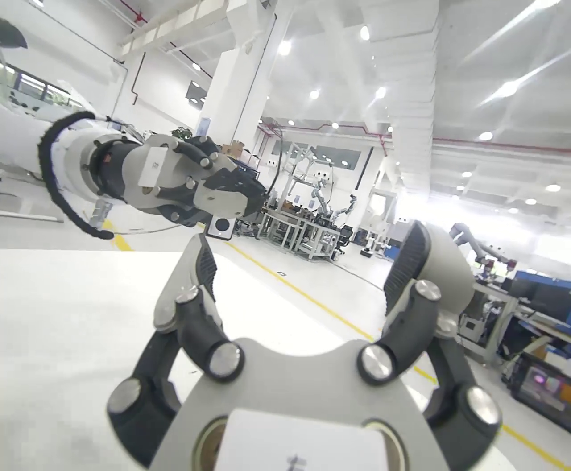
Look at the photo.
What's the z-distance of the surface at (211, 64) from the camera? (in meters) 6.159 meters
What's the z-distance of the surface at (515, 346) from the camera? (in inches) 91.1 inches
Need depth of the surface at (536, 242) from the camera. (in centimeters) 526.9 centimeters
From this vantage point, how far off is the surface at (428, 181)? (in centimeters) 674.3 centimeters
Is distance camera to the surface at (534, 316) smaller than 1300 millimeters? no
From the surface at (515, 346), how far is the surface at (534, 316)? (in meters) 0.434 meters
